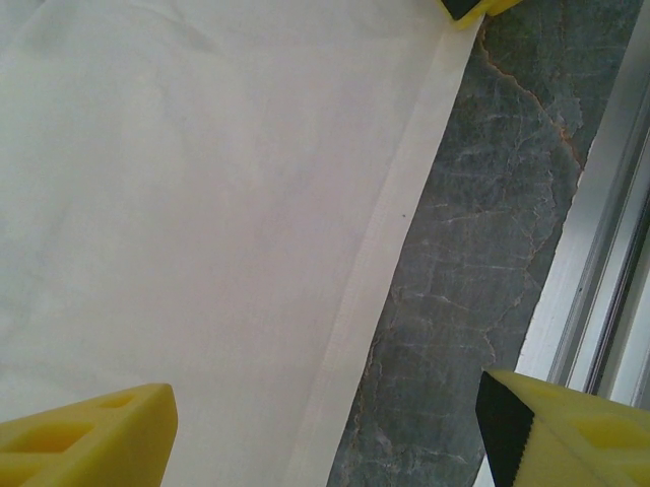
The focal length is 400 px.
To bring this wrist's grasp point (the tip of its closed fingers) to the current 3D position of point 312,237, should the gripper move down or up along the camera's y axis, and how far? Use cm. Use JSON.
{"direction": "up", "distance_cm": 3.8}

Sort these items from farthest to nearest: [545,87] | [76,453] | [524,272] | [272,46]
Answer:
[272,46], [545,87], [524,272], [76,453]

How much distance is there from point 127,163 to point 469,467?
26.6 centimetres

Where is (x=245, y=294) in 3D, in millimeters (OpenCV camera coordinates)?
(-42, 29, 227)

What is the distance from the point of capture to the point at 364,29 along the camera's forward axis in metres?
0.259

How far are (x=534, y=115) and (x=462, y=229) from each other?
80 mm

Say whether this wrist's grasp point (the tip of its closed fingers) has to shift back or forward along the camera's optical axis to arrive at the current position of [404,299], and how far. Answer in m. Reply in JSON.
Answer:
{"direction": "forward", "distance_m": 0.119}

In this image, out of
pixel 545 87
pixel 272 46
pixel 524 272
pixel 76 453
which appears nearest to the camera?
pixel 76 453

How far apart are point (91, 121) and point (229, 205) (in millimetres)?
127

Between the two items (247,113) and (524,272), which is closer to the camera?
(524,272)

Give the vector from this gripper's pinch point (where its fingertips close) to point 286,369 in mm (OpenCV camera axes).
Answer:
(-19, 32, 120)

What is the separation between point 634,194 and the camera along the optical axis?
0.206 m

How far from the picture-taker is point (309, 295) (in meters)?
0.221

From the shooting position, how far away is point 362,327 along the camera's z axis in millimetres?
213

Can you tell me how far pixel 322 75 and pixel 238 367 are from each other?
18.5 centimetres

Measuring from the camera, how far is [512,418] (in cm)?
7.7

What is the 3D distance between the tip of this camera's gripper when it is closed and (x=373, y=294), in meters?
0.126

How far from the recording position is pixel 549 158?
21.9cm

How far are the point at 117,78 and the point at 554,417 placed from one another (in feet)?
1.051

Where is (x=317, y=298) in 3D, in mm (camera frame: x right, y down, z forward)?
(-1, 30, 220)

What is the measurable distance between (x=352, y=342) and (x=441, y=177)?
105 millimetres

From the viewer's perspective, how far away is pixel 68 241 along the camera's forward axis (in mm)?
256

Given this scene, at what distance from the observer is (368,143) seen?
23.8cm

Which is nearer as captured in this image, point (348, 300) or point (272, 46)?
point (348, 300)

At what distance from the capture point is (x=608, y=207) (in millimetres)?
207

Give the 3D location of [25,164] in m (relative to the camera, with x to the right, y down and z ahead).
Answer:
(-0.206, -0.056, 0.277)

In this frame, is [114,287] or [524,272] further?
[114,287]
